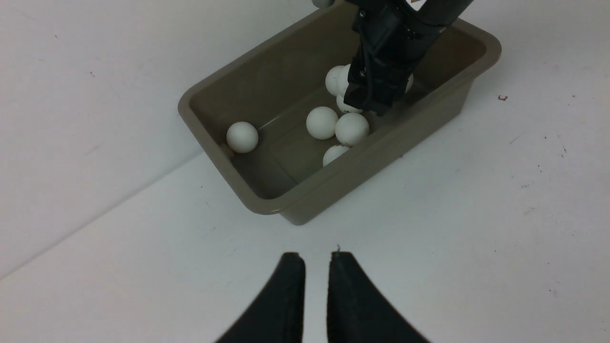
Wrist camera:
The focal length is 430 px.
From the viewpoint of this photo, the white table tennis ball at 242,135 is 20.7in away.
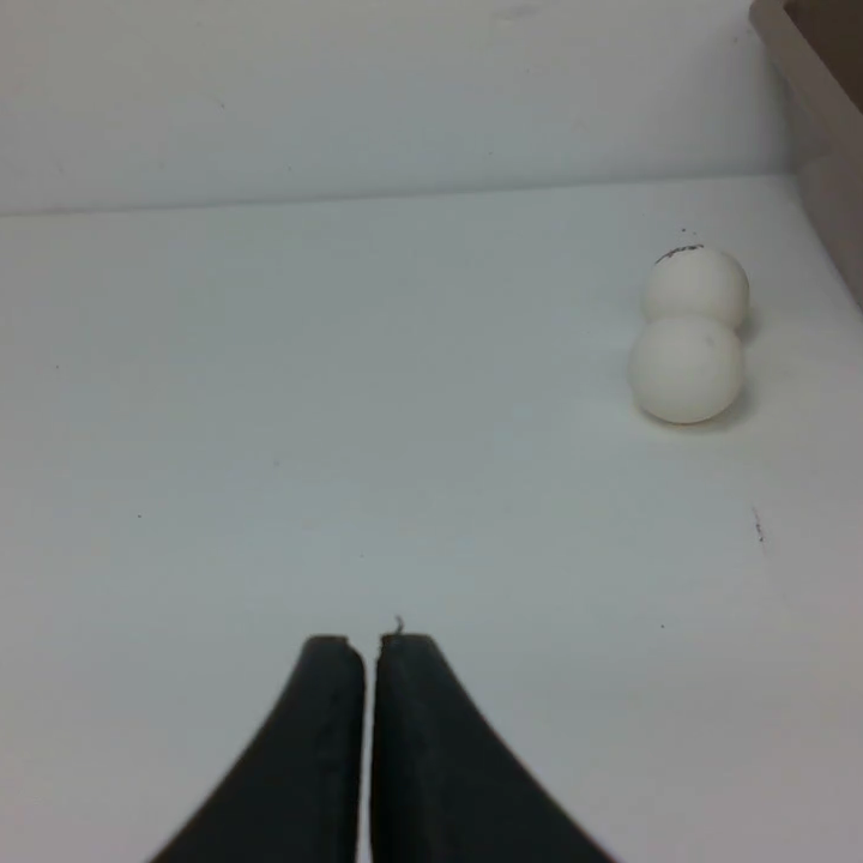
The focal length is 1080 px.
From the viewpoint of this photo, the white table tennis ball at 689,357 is 14.9in away.
